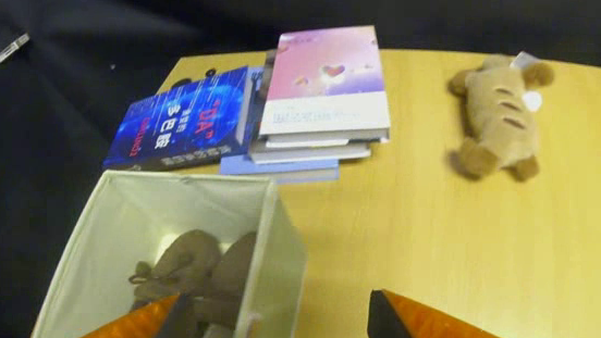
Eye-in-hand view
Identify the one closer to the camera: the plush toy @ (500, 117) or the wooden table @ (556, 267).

wooden table

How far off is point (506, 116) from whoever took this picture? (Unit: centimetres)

42.3

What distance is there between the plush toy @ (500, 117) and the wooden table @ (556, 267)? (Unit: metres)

0.237

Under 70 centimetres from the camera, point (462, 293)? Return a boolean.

true

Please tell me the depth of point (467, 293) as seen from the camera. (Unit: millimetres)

355

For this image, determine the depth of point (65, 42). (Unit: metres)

0.769

